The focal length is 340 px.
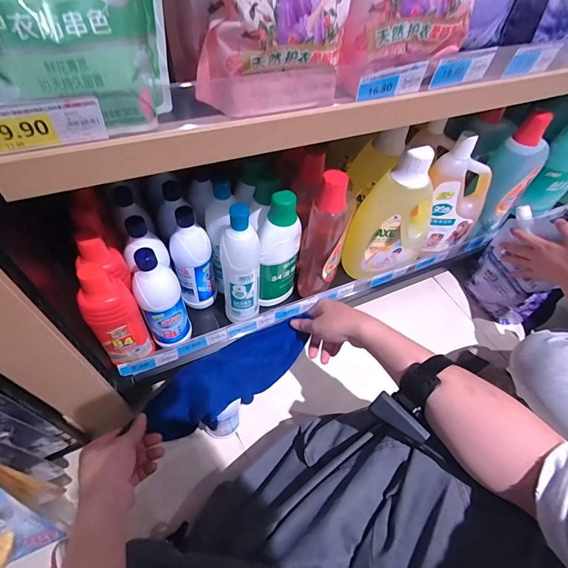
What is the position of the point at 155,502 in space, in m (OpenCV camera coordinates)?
(-0.206, 0.351, 0.546)

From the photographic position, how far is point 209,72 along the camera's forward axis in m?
0.33

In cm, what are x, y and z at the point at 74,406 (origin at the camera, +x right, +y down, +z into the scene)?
(-30.5, 17.8, 49.6)

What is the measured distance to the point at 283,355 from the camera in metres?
0.53

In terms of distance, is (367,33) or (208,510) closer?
(367,33)

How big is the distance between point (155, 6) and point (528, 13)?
559mm

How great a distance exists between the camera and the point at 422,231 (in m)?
0.69

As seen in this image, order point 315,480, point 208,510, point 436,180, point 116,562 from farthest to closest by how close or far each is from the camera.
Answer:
point 436,180 → point 208,510 → point 315,480 → point 116,562

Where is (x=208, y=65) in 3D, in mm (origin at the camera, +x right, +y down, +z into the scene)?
(-73, -211, 327)

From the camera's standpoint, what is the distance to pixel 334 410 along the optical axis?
2.160 feet

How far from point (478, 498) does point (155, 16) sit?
577 mm

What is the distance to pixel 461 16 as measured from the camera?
14.64 inches

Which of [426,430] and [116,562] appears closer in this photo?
[116,562]

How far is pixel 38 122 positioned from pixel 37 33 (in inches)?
2.52

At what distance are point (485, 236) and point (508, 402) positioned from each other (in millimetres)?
568

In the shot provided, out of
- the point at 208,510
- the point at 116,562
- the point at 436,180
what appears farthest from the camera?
the point at 436,180

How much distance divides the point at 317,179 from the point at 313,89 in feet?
0.62

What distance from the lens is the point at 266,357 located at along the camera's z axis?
520 mm

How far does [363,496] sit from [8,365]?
0.43 meters

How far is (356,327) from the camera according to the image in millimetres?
447

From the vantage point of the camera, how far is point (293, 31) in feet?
1.00

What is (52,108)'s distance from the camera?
10.94 inches
